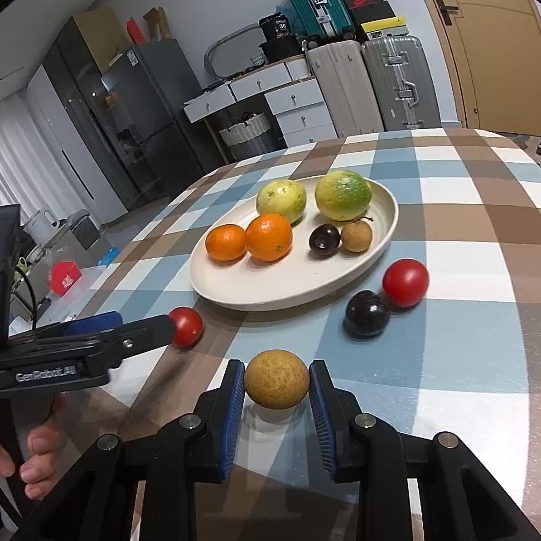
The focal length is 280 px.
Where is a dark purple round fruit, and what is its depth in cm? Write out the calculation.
Location: (324, 240)
Opposite edges: (324, 224), (324, 257)
Size in pixels = 257 − 224 = 33 px
Physical size ≈ 2.6 cm
Depth = focal length × physical size / size in pixels = 280 × 2.6 / 33 = 22.1 cm
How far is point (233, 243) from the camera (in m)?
0.255
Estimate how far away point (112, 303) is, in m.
0.338
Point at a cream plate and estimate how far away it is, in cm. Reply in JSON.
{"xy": [245, 283], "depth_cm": 24.2}
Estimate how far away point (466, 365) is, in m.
0.124
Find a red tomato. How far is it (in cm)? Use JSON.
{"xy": [407, 277], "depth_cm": 15.2}
